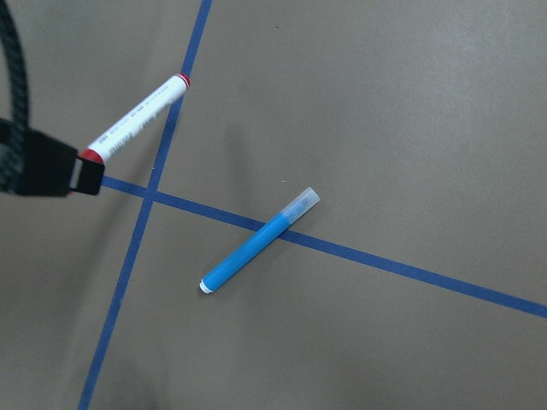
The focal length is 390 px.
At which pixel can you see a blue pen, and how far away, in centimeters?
[256,243], 34.8 centimeters

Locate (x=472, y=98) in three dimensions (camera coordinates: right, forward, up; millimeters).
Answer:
(176, 350, 93)

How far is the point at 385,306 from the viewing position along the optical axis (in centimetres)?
34.3

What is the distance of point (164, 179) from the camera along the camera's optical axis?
14.71 inches

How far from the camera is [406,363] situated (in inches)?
13.29

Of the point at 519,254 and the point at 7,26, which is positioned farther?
the point at 519,254

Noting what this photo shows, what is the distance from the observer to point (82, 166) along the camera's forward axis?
0.190m

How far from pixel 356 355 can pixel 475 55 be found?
0.287 metres

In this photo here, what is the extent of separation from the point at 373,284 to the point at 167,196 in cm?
20.4

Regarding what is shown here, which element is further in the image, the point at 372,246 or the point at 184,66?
the point at 184,66

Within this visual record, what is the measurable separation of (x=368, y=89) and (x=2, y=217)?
0.375 m

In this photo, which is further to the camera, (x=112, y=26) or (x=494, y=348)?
(x=112, y=26)

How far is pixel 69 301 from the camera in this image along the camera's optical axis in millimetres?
373

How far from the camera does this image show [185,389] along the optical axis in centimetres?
35.5

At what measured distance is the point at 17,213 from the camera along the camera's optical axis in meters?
0.386

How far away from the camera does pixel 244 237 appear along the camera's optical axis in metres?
0.361

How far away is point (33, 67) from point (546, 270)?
1.694 ft

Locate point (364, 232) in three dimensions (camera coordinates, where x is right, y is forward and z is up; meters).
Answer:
(0.081, 0.350, -0.026)
